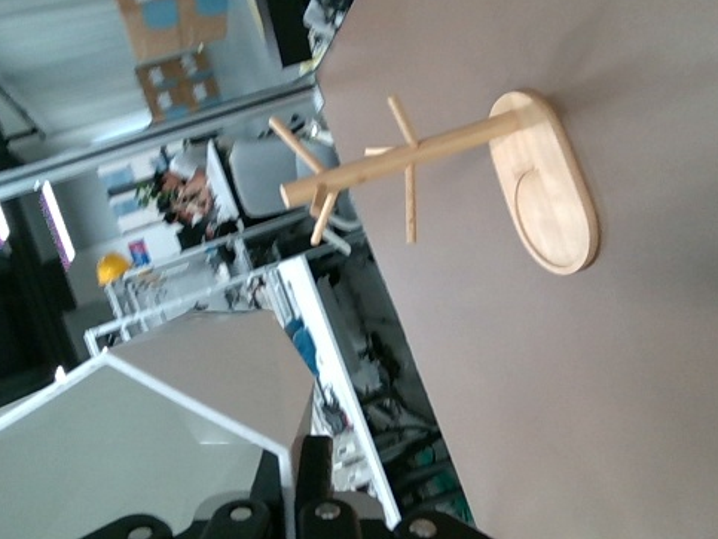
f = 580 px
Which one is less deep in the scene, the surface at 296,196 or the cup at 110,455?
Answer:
It looks like the cup at 110,455 is nearer.
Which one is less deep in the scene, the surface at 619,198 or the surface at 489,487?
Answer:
It looks like the surface at 619,198 is nearer.
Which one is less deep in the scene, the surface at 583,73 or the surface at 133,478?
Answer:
It looks like the surface at 133,478 is nearer.
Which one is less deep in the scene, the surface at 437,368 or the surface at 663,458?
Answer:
It looks like the surface at 663,458 is nearer.
